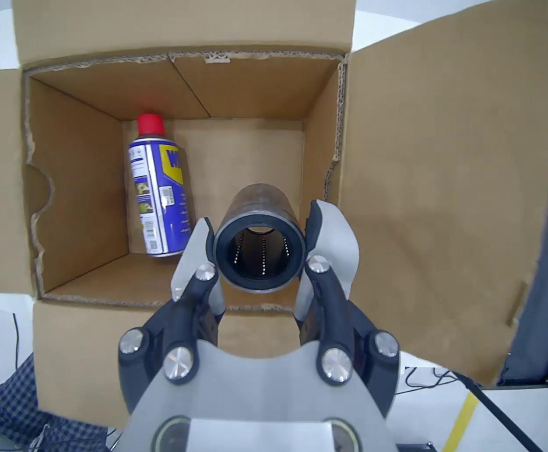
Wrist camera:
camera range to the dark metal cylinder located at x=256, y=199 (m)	0.120
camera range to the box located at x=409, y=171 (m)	0.143
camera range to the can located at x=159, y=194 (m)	0.264
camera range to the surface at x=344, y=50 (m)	0.165
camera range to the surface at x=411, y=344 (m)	0.150
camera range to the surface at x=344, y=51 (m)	0.166
